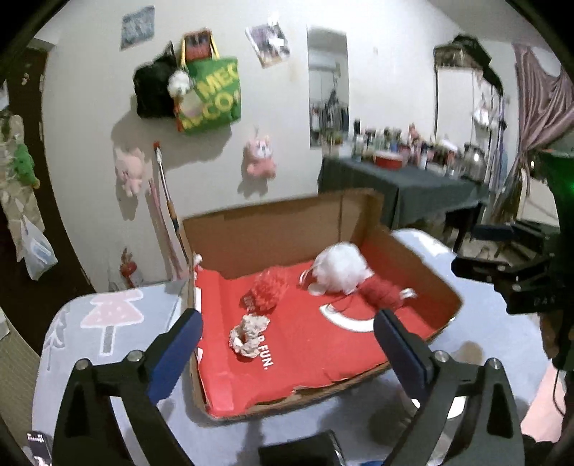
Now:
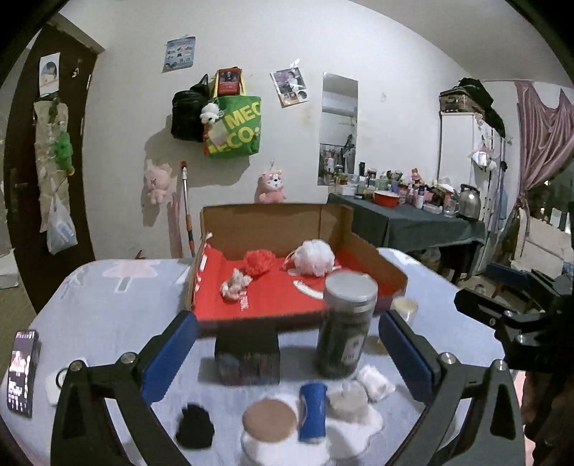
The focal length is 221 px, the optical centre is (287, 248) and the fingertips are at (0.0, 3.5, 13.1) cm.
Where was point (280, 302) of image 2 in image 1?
[312, 346]
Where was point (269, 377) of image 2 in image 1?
out of view
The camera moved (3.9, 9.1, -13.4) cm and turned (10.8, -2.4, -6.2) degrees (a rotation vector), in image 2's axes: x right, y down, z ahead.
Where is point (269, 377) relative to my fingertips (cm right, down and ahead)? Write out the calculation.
In image 1: out of view, so can't triangulate
Depth ≈ 21.7 cm
Right of the camera ≈ -2.0 cm
Down from the camera ≈ 14.5 cm
Offset = (right, down, depth) - fingertips = (-2.0, 14.5, 21.7) - (0.0, 3.5, 13.1) = (-2.0, 11.0, 8.6) cm
Between the fingers? no
